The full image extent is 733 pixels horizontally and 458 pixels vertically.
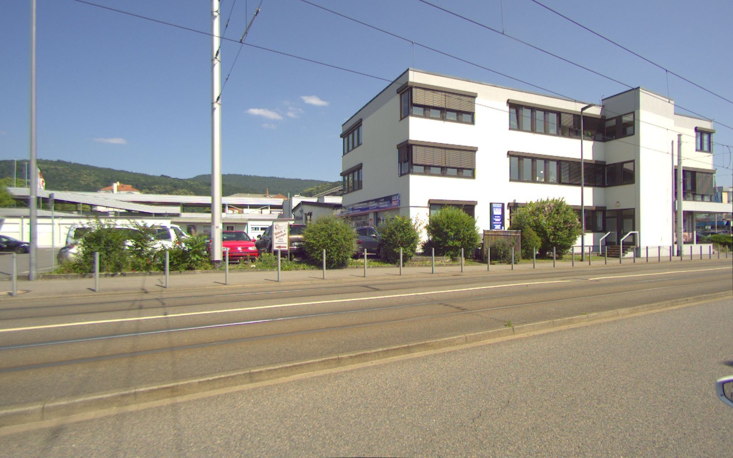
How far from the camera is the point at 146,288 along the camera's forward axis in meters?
9.31

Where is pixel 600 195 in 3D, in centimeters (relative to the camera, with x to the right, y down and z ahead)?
(1835, -278, 2981)

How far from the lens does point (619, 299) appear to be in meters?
8.07

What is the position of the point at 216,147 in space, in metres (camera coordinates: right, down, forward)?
(-5.39, -2.84, 13.24)

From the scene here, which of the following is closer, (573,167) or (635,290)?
(635,290)

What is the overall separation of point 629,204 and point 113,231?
3178 cm

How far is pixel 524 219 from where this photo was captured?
21.8 meters

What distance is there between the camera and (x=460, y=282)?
35.4ft

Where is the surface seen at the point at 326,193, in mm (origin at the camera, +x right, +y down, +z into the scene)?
(-7843, -6717, 68188)

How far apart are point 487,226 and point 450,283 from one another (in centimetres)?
1617

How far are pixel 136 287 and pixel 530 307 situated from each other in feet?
29.9

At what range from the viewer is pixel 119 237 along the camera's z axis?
11585 mm

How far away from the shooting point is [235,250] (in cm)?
1458

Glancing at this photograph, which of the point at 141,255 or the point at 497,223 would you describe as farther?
the point at 497,223

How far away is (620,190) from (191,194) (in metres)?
67.0

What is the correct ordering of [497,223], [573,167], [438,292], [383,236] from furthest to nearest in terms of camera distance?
[573,167] → [497,223] → [383,236] → [438,292]

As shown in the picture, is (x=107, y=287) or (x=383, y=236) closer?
(x=107, y=287)

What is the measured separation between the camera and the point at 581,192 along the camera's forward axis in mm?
28979

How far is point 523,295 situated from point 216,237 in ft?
33.1

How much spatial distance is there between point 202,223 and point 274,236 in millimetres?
34861

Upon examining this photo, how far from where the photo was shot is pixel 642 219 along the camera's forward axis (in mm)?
27869

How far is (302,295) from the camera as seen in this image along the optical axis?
8443mm

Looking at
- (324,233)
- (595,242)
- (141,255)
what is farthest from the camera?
(595,242)
